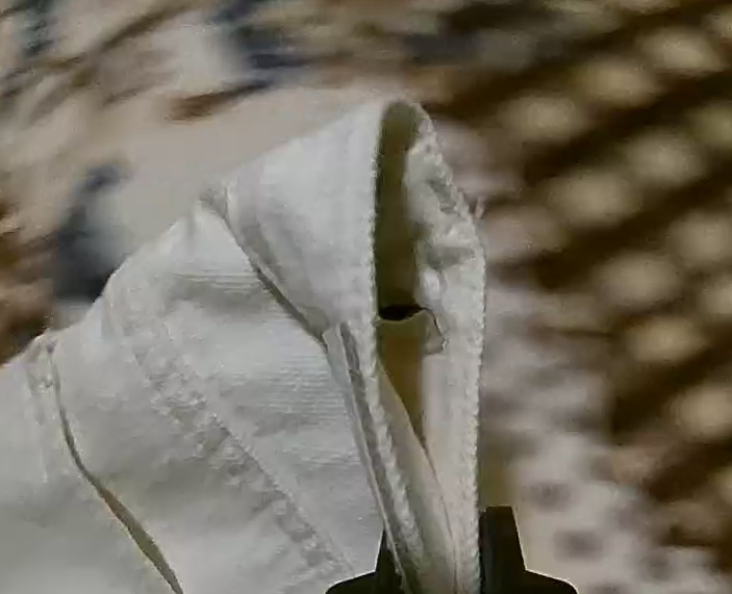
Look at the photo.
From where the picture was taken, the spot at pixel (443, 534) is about 4.0 inches away.
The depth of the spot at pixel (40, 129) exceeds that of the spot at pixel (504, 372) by 4.5 inches.
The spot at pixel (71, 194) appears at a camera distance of 11.9 inches.
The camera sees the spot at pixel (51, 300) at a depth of 11.4 inches.
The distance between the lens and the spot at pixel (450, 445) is 4.4 inches.
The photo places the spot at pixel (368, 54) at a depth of 10.6 inches.
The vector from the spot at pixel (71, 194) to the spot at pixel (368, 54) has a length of 6.4 inches.
